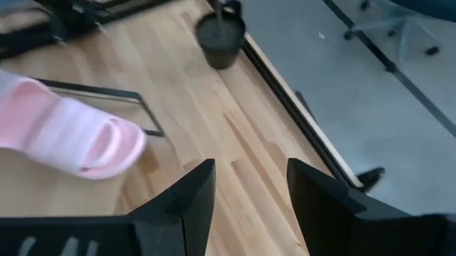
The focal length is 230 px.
Prompt: how far till the fingertips are even with the pink slide
Response: approx. 0.187m

Prompt: In the left-right direction, how far is the pink slide from the fingers?
Response: left: 0.230m

